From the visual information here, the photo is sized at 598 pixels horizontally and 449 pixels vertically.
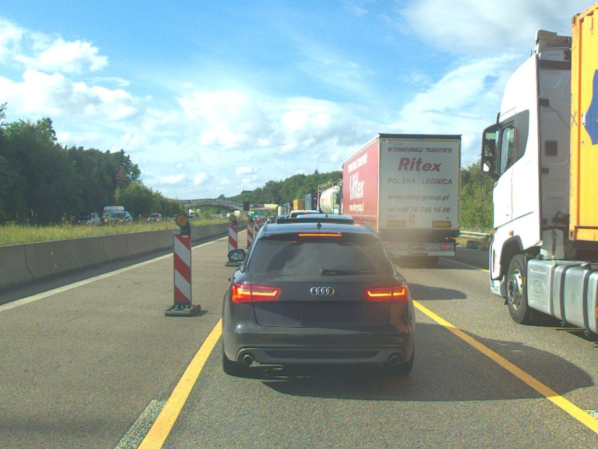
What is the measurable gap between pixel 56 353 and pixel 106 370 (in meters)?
1.20

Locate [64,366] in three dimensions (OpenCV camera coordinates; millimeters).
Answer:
(-2387, 1374, 7622)

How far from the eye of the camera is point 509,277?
11652 millimetres

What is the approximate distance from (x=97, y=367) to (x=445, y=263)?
18682 millimetres

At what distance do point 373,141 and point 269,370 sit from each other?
60.8 ft

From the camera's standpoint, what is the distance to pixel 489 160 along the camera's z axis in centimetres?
1188

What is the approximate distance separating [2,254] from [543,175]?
11.1m

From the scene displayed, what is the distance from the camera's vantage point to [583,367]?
766 centimetres

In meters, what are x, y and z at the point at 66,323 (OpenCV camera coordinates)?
(-3.26, 1.32, 10.50)

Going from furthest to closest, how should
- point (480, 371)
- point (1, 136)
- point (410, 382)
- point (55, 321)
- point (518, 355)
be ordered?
point (1, 136) → point (55, 321) → point (518, 355) → point (480, 371) → point (410, 382)

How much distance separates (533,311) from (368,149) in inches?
632

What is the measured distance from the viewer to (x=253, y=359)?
6.55m

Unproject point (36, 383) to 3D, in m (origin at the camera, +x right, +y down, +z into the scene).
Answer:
(-2.37, 1.37, 6.78)

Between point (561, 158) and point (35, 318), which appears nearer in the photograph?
point (561, 158)

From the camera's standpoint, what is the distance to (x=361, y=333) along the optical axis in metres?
6.42

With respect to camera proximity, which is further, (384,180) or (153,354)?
(384,180)

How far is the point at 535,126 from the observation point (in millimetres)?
10260

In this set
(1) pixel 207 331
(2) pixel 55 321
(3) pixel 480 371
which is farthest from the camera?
(2) pixel 55 321

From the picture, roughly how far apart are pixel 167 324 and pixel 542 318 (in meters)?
5.35

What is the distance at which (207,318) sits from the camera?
11.4m

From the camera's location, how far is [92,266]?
71.2 feet

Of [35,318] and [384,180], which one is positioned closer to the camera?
[35,318]

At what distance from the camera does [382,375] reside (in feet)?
21.8
